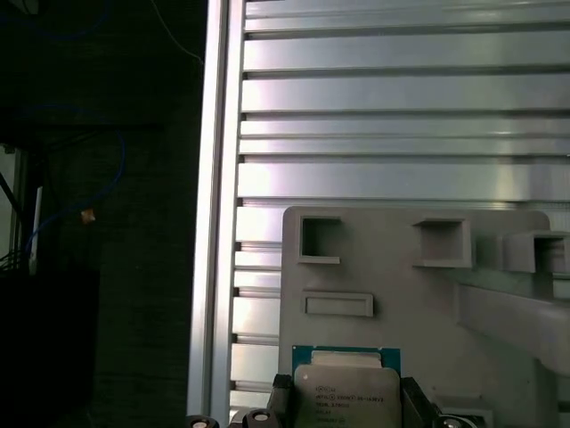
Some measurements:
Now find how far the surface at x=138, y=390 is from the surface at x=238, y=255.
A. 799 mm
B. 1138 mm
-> B.
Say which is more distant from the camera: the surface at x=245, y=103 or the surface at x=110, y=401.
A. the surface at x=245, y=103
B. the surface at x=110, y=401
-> B.
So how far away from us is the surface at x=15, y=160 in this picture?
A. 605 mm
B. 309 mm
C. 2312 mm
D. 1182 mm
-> D.
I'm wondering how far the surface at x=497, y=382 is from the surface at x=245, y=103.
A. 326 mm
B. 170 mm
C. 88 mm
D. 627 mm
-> A.
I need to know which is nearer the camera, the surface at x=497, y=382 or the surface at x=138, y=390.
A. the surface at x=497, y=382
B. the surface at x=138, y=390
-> A.
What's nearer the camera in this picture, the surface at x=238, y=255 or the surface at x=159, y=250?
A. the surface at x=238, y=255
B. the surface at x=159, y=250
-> A.
